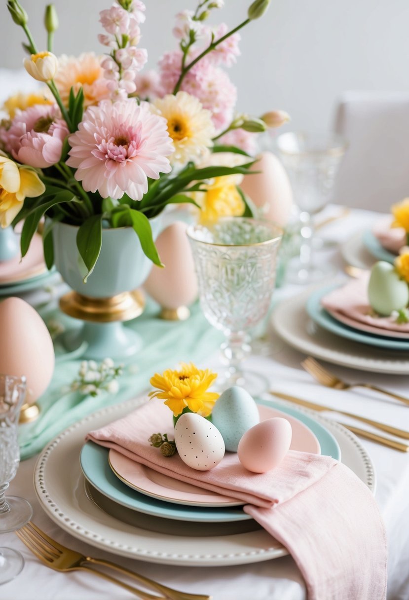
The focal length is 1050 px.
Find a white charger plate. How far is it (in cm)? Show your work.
Location: (152, 543)
Edge pixels: (39, 497), (372, 490)
Span in pixels = √((372 − 39)² + (497 − 490)²) = 333 px
Physical span ≈ 30.4 cm
Depth = focal length × physical span ÷ span in pixels = 1050 × 30.4 ÷ 333 = 95.9 cm
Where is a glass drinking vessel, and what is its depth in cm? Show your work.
Location: (236, 285)
Edge pixels: (234, 217), (240, 385)
Span in pixels = √((240 − 234)² + (385 − 217)²) = 168 px
Physical span ≈ 19.8 cm
Depth = focal length × physical span ÷ span in pixels = 1050 × 19.8 ÷ 168 = 123.8 cm
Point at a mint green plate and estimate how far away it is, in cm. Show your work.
Location: (177, 510)
Edge pixels: (101, 492), (339, 451)
Span in pixels = √((339 − 101)² + (492 − 451)²) = 242 px
Physical span ≈ 22.7 cm
Depth = focal length × physical span ÷ span in pixels = 1050 × 22.7 ÷ 242 = 98.5 cm
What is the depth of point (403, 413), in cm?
120.8
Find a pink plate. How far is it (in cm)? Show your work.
Location: (193, 492)
Edge pixels: (132, 487), (315, 438)
Span in pixels = √((315 − 132)² + (487 − 438)²) = 189 px
Physical span ≈ 18.0 cm
Depth = focal length × physical span ÷ span in pixels = 1050 × 18.0 ÷ 189 = 100.0 cm
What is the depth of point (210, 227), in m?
1.285
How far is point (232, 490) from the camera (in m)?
0.964
